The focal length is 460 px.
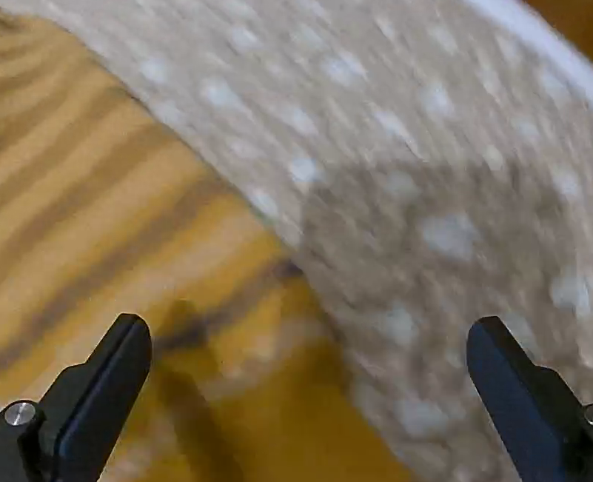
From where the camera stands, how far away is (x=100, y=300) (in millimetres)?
156

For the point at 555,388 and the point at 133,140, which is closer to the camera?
the point at 555,388

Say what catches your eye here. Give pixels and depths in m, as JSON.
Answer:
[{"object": "blanket", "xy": [391, 70], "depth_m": 0.196}]

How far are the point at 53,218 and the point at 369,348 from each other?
0.14 metres

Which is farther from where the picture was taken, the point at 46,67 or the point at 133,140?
the point at 46,67

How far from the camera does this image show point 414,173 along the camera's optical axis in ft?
0.57

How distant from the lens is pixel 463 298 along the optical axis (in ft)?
0.50

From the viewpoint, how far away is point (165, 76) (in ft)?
0.70

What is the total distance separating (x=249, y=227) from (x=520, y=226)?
4.10 inches

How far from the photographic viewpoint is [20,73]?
22.9 centimetres

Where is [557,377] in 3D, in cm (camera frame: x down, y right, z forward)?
(3.0, 5.3, 8.0)

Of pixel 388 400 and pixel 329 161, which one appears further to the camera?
pixel 329 161

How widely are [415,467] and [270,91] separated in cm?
16.4

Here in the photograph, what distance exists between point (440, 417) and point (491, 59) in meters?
0.17

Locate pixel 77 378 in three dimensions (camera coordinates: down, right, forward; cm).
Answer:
(2.9, -4.5, 8.3)

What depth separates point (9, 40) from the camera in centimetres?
24.7

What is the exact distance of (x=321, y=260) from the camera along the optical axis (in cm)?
16.1

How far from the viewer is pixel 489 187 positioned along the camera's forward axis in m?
0.17
